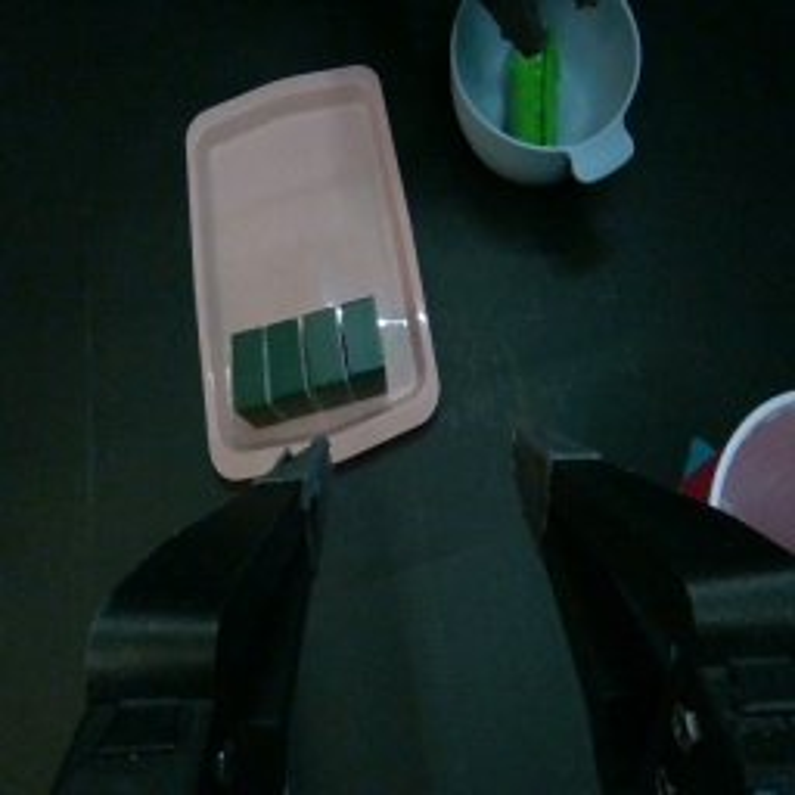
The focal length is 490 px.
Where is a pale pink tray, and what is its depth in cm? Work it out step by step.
Position in the image: (299, 203)
Endpoints: (197, 290), (414, 251)
Span in the image = √((414 - 197)² + (290 - 251)²) = 220 px
True span ≈ 14.2 cm
Distance from the camera = focal length × true span / span in the image = 490 × 14.2 / 220 = 31.6 cm
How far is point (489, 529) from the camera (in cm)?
28.8
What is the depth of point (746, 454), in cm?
20.5
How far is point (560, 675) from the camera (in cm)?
27.0
